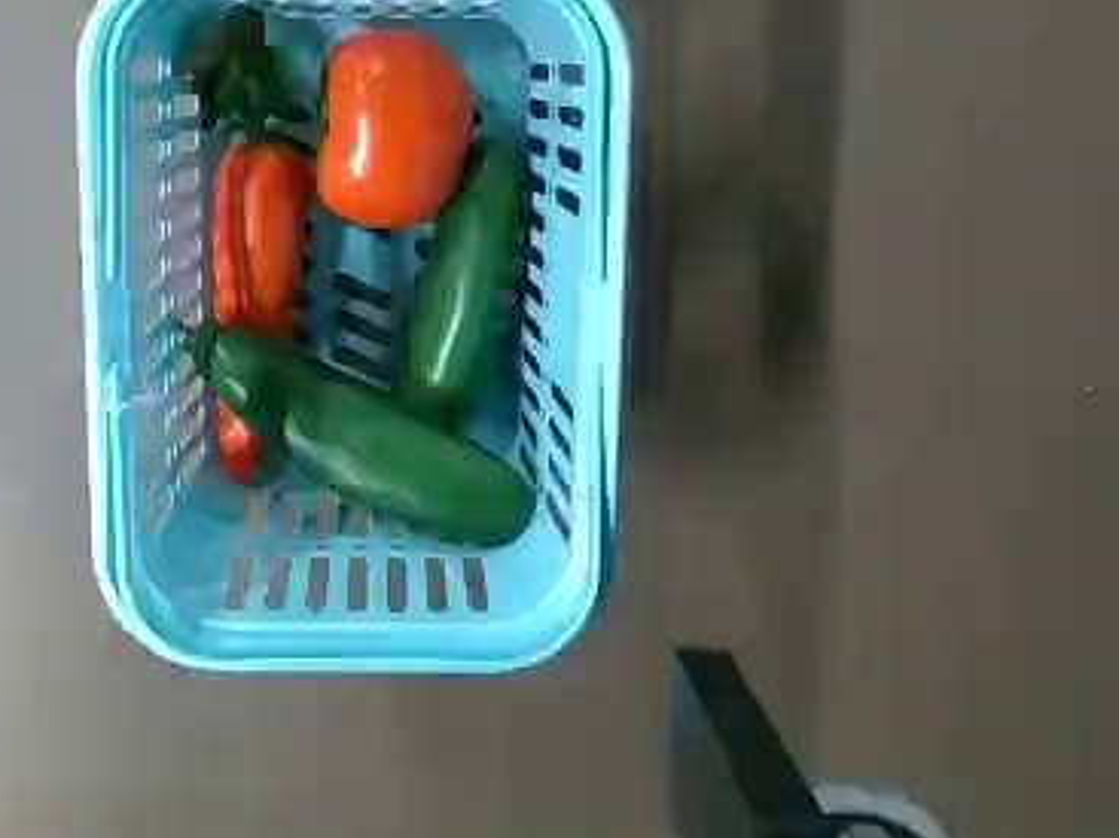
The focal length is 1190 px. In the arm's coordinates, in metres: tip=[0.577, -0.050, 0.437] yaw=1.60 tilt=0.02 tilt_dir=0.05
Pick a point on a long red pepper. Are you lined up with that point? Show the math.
Long red pepper: at (260, 239)
Spot straight below the gripper: (379, 238)
Error right in the image ≈ -0.054 m
Error up in the image ≈ 0.006 m
Image right, in the arm's axes = (cos(yaw), sin(yaw)) = (cos(1.60), sin(1.60)) = (-0.029, 1.000)
Image up, in the arm's axes = (-sin(yaw), cos(yaw)) = (-1.000, -0.029)
Move = error right * image right + error up * image up = -0.054 * (-0.029, 1.000) + 0.006 * (-1.000, -0.029) = (-0.004, -0.054) m
Target = tip + move = (0.577, -0.050) + (-0.004, -0.054) = (0.573, -0.104) m
Length of the move = sqrt((-0.004)^2 + (-0.054)^2) = 0.054 m
Lined up (within 0.02 m)? 0.054 >= 0.02, so no
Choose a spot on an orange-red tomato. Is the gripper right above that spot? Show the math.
Orange-red tomato: at (391, 129)
Spot straight below the gripper: (379, 238)
Error right in the image ≈ 0.007 m
Error up in the image ≈ 0.056 m
Image right, in the arm's axes = (cos(yaw), sin(yaw)) = (cos(1.60), sin(1.60)) = (-0.029, 1.000)
Image up, in the arm's axes = (-sin(yaw), cos(yaw)) = (-1.000, -0.029)
Move = error right * image right + error up * image up = 0.007 * (-0.029, 1.000) + 0.056 * (-1.000, -0.029) = (-0.056, 0.005) m
Target = tip + move = (0.577, -0.050) + (-0.056, 0.005) = (0.521, -0.045) m
Length of the move = sqrt((-0.056)^2 + 0.005^2) = 0.056 m
Lined up (within 0.02 m)? 0.056 >= 0.02, so no
